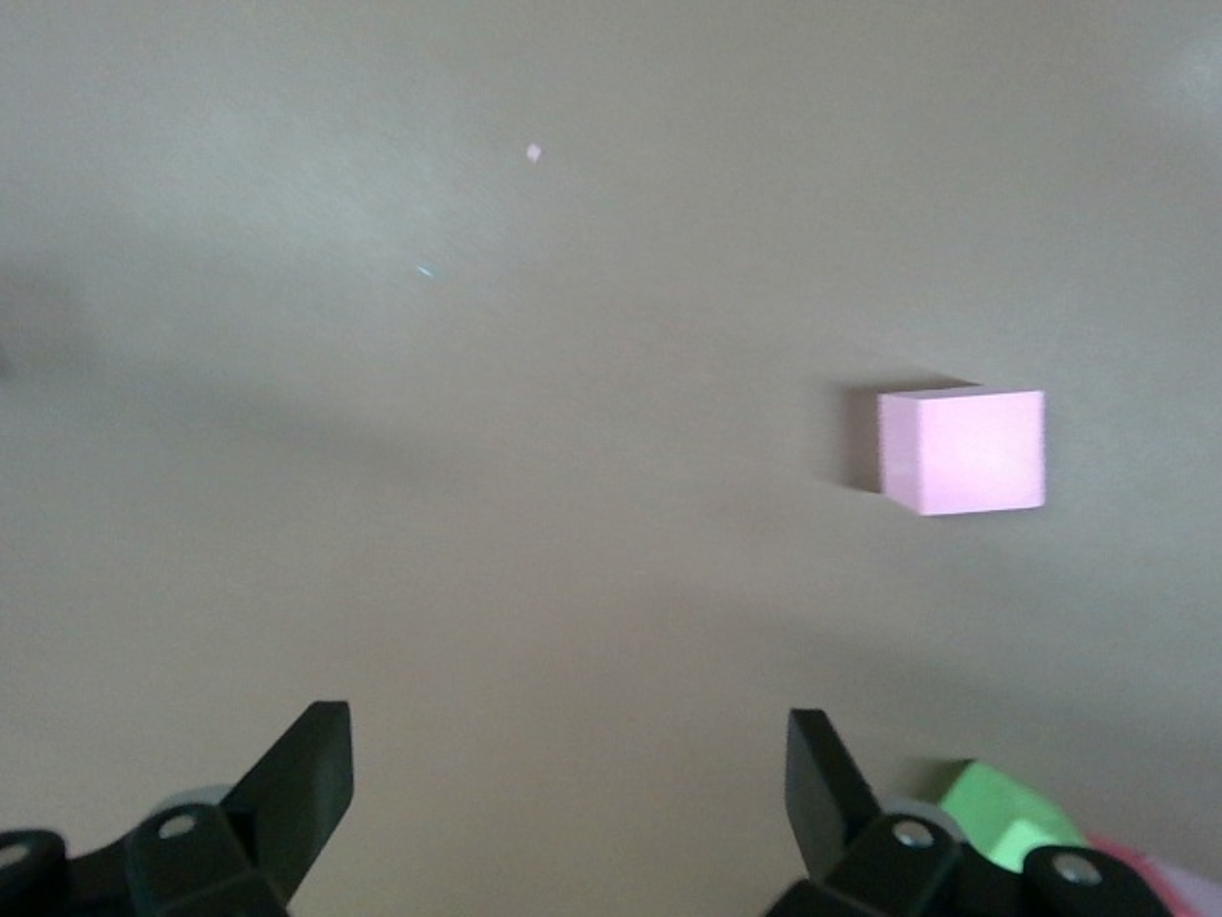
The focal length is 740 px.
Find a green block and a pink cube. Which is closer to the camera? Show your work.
Green block: at (1003, 816), depth: about 41.5 cm
Pink cube: at (961, 449), depth: about 37.2 cm
Comparison: 37.2 < 41.5
Closer: pink cube
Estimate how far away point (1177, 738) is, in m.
0.453
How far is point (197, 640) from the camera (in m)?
0.467
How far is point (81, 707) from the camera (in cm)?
47.7
